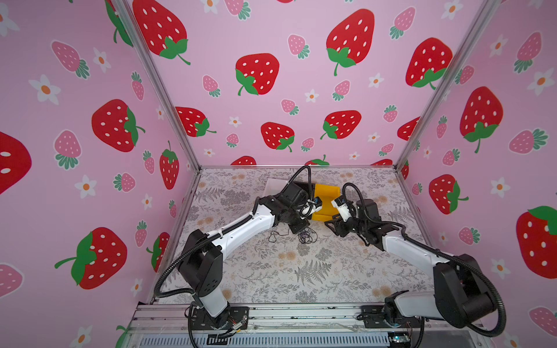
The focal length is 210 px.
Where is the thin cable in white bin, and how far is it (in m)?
(272, 238), 0.953 m
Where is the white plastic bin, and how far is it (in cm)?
(274, 185), 108.4 cm
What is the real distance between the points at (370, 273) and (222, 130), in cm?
95.6
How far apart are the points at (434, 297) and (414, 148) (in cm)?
87.1
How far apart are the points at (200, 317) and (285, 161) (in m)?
0.840
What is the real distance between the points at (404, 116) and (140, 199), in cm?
121.8
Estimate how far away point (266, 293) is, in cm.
81.2
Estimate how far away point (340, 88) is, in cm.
93.1
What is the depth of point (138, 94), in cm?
78.7
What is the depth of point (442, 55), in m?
0.830
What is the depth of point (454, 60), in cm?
82.6
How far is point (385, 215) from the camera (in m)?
1.030
